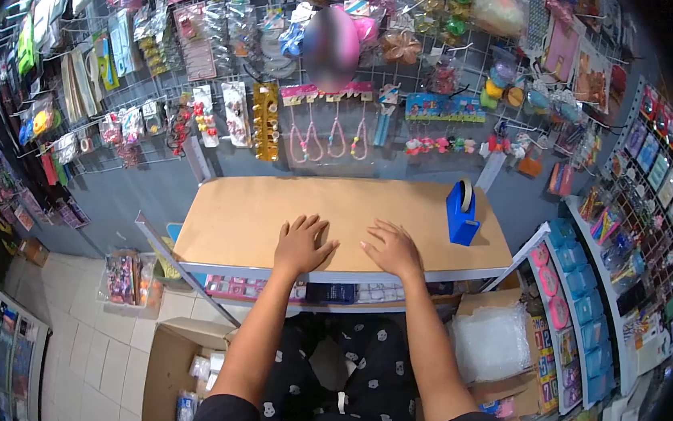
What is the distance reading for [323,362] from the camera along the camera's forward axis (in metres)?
1.08

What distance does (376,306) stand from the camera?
689 mm

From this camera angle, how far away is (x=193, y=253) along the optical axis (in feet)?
1.71

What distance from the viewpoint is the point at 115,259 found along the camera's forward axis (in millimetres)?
1040

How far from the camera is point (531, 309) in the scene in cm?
106.4

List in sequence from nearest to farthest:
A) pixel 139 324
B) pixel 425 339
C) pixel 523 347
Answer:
pixel 425 339 < pixel 523 347 < pixel 139 324

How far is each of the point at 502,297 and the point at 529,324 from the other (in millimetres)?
180

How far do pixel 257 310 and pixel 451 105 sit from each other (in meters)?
0.63

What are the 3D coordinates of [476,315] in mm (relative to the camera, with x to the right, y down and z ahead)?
(446, 318, 637)

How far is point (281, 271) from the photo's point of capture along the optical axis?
0.46 metres

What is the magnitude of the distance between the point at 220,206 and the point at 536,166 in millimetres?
1033

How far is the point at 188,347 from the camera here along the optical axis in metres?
0.73

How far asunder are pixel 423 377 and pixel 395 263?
23.8cm

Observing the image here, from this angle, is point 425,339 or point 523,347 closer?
point 425,339

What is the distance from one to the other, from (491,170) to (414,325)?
0.53 meters

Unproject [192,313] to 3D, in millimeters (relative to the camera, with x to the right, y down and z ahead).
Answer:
(-781, 553, 1092)

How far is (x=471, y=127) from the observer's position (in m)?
0.58

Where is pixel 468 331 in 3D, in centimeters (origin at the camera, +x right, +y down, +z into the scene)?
(41.5, 36.3, 61.9)

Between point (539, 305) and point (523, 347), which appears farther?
point (539, 305)

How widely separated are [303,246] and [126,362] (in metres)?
1.35

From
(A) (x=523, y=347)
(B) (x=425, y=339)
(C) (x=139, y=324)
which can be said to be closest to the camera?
(B) (x=425, y=339)

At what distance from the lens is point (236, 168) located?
72.6cm
